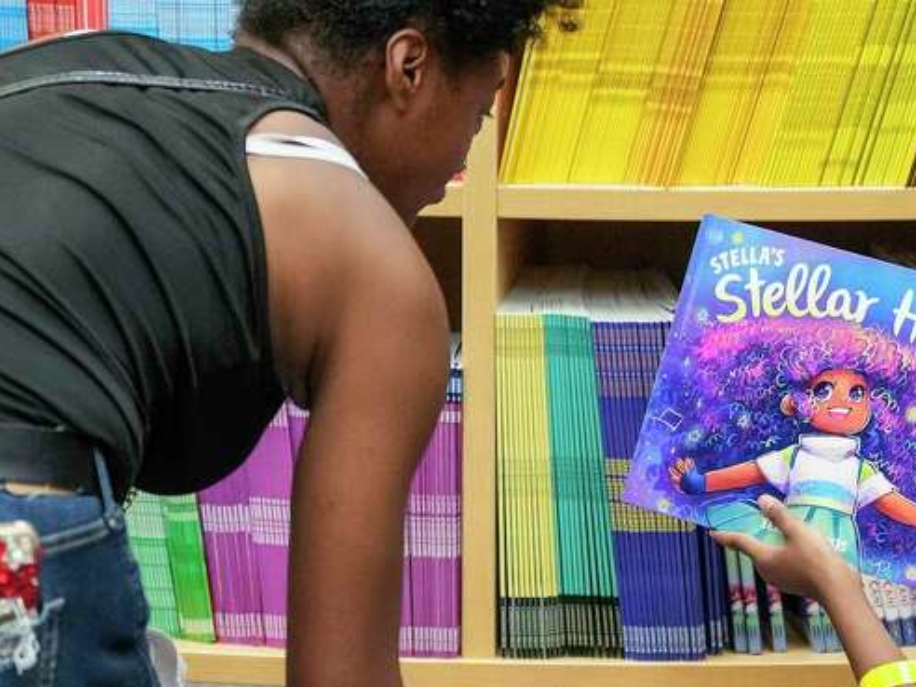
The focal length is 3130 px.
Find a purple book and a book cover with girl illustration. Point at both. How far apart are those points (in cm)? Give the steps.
Purple book: pixel (270, 525), depth: about 269.4 cm
Book cover with girl illustration: pixel (835, 399), depth: about 253.2 cm
Difference in the image plane: about 49.1 cm
Depth difference = 269.4 - 253.2 = 16.2 cm
Total distance = sqrt(difference in the image plane^2 + depth difference^2) = sqrt(49.1^2 + 16.2^2) = 51.7 cm
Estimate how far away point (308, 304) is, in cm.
205.6
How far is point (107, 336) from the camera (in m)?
2.01
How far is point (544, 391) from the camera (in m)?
2.64
